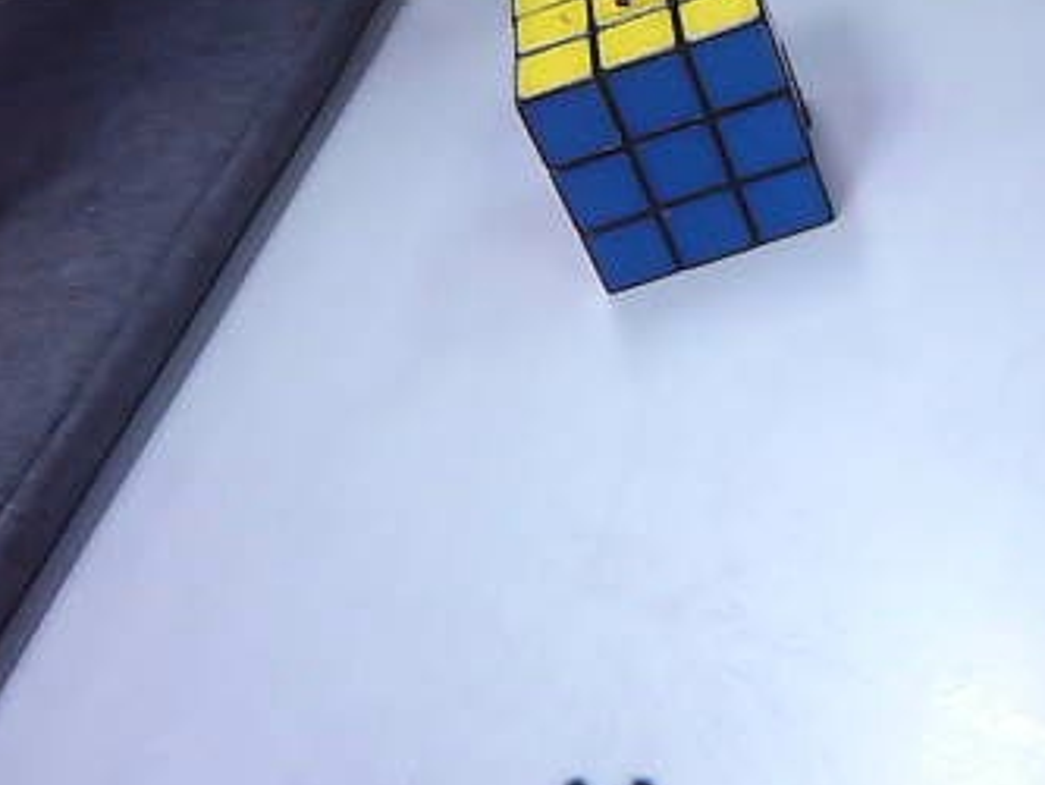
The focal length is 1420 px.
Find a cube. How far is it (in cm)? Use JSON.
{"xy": [654, 92], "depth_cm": 30.7}
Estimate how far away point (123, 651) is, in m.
0.297
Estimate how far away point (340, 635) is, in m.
0.282
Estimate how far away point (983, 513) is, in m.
0.257
